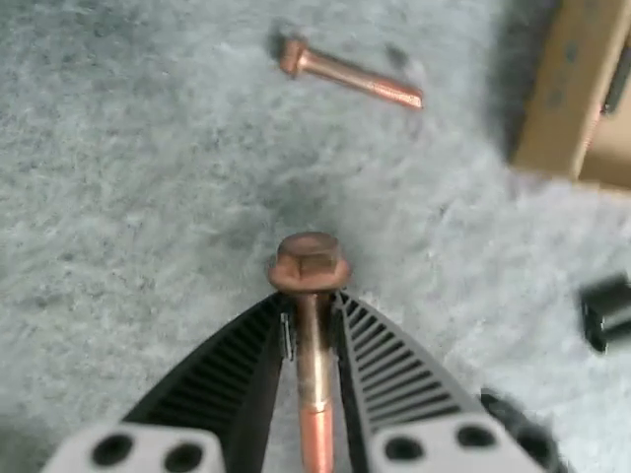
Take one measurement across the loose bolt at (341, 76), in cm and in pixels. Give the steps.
True size ≈ 7.8 cm
Edges: (277, 49), (421, 109)
Size in pixels = √((421 - 277)² + (109 - 49)²) = 156 px
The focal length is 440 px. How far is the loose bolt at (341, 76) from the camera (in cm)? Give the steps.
Depth = focal length × true size / size in pixels = 440 × 7.8 / 156 = 22.0 cm
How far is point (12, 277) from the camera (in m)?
0.229
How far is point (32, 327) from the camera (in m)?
0.237
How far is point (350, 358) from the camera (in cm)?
10.1
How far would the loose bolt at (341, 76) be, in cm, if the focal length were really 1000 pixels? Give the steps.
Depth = focal length × true size / size in pixels = 1000 × 7.8 / 156 = 50.0 cm
